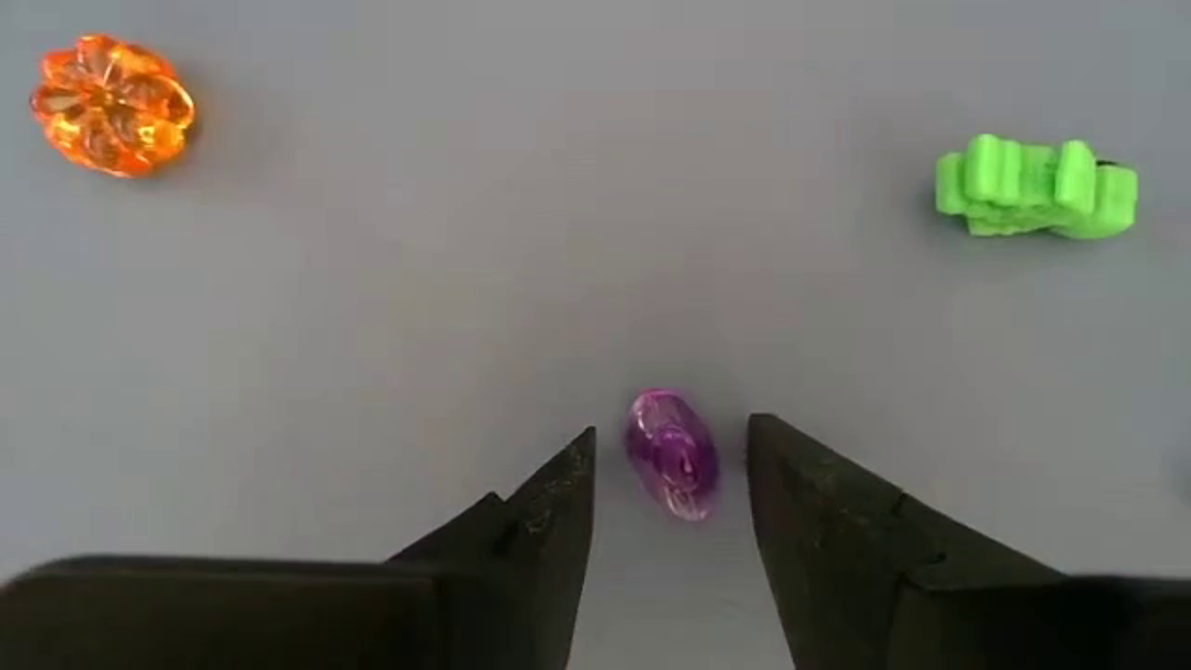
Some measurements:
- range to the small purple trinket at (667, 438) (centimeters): 10.5
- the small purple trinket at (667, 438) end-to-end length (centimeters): 2.4
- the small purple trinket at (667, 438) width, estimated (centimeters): 1.4
